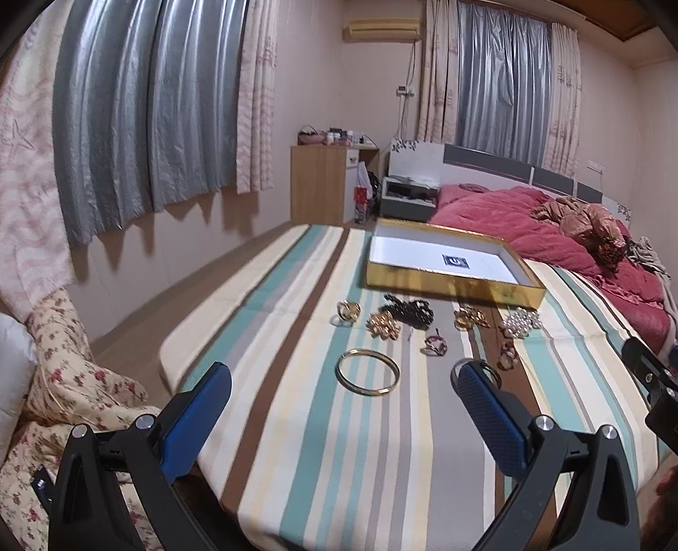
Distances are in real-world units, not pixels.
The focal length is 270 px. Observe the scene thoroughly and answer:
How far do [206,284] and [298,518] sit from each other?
1290 millimetres

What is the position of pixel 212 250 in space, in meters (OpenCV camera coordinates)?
(-0.654, -0.135, 1.307)

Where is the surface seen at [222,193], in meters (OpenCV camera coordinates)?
(-0.597, -0.426, 1.271)

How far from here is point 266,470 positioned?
0.136m

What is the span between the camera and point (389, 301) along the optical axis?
31.0 centimetres

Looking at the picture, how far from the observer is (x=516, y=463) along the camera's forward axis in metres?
0.057

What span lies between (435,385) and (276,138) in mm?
1713

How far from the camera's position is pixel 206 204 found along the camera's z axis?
1.189 m

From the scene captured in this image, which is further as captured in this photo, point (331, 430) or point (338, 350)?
point (338, 350)

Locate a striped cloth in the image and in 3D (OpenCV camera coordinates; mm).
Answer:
(273,392), at (-51, 90, 193)

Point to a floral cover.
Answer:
[68, 392]

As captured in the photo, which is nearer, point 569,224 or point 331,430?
point 331,430

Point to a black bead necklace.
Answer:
[408,309]

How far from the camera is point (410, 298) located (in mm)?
320

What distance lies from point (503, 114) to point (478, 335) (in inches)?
92.45

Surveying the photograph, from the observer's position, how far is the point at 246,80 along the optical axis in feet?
3.218

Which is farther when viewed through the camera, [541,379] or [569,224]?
[569,224]

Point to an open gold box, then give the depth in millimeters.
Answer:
[450,276], 315 millimeters

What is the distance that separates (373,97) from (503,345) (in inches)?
97.33

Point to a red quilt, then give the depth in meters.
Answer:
(521, 214), 0.906 meters

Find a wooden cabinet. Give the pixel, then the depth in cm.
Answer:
(319,183), 177.1 cm

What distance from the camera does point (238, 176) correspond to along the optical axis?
117.1 cm

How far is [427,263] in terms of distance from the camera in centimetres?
40.4
